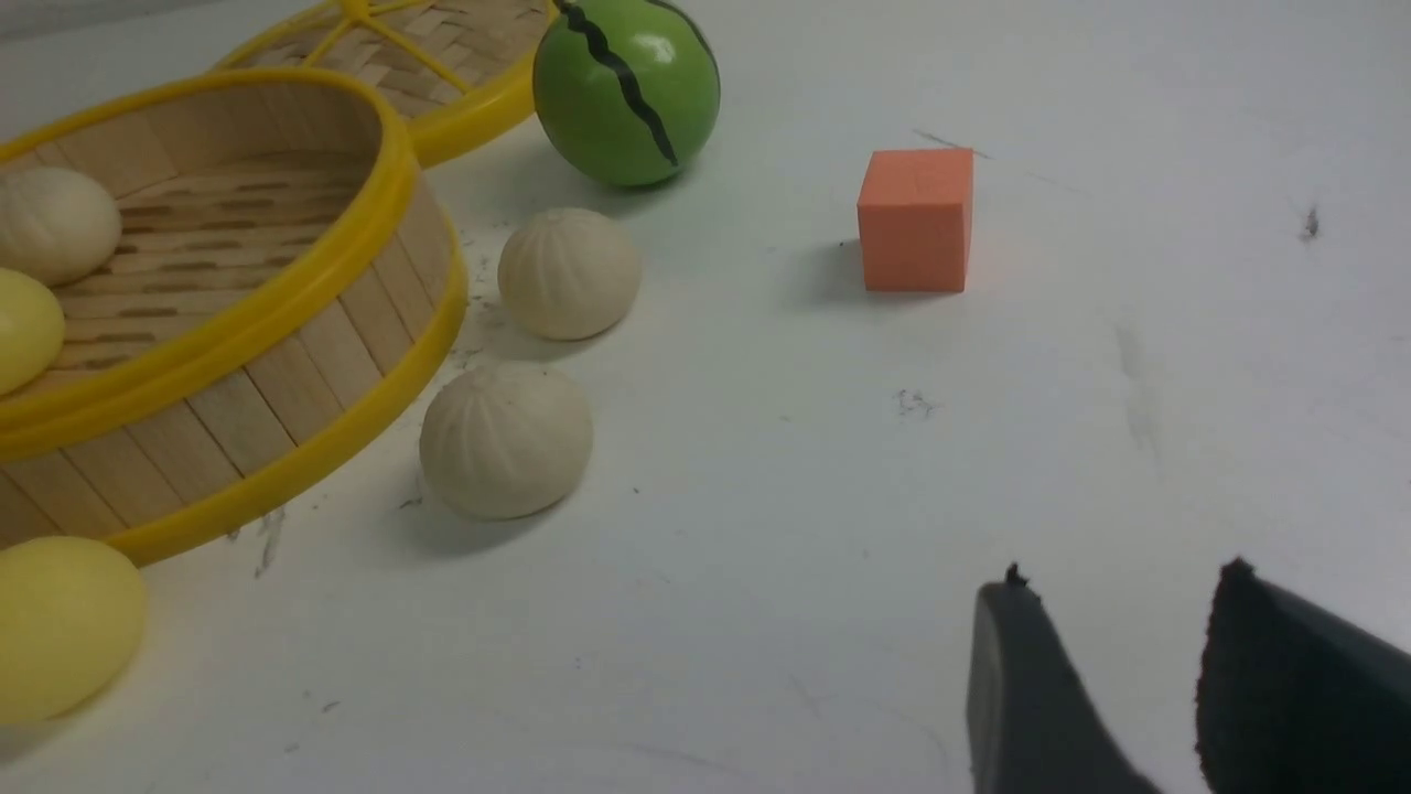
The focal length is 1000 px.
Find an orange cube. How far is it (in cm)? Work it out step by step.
Location: (916, 221)
Edges: (915, 149), (915, 291)
Size in the image = 291 − 149 = 142 px
True size ≈ 4.7 cm
Depth = focal length × true size ÷ size in the image = 1000 × 4.7 ÷ 142 = 33.1 cm
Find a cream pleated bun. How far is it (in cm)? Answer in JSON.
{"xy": [50, 221], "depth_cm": 38.6}
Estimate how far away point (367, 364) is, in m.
0.332
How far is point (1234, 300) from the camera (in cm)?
30.8
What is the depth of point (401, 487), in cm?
32.6
